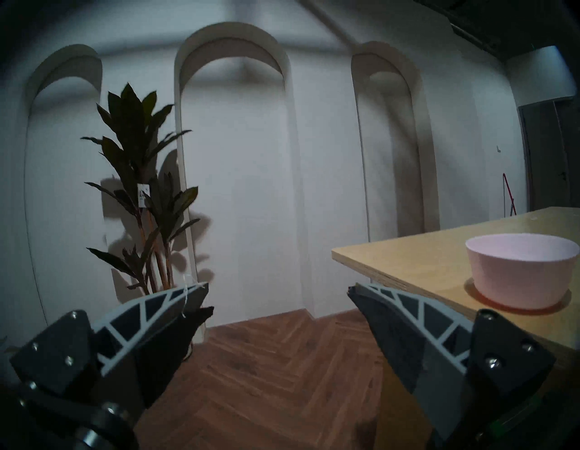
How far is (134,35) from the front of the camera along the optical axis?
1.168 m

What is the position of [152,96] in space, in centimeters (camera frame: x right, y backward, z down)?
(-65.8, -98.2, -62.9)

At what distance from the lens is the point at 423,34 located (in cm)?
179.9

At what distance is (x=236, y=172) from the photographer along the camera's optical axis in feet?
5.228

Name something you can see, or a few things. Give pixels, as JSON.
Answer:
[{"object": "pale pink bowl", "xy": [521, 270]}]

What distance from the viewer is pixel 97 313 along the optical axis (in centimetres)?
136.2

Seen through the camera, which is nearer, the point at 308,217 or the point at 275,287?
the point at 308,217

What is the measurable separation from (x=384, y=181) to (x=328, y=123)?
2.509 feet

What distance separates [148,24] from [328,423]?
2.466 metres

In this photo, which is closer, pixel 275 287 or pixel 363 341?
pixel 363 341

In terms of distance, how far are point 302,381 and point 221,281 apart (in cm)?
89.3

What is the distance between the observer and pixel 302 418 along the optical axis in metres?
0.772

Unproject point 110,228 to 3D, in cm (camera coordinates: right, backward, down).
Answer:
(-107.3, -122.9, 3.1)

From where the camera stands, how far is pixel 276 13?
141.7 cm

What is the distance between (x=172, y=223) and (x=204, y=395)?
0.906m

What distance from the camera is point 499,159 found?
7.851ft

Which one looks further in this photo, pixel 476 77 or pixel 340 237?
pixel 476 77

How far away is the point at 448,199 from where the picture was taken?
6.210 feet
